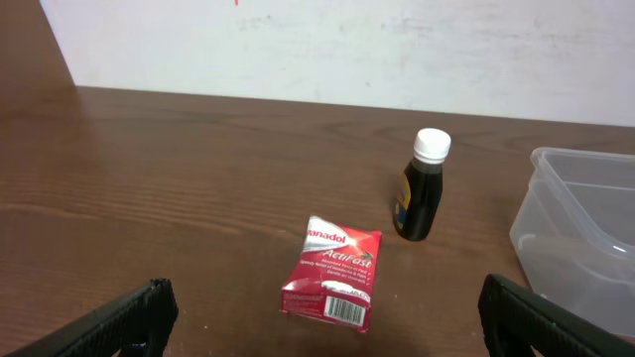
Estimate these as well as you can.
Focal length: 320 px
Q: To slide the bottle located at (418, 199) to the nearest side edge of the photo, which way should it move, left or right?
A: right
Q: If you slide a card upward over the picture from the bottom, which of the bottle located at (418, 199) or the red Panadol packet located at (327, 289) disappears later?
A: the bottle
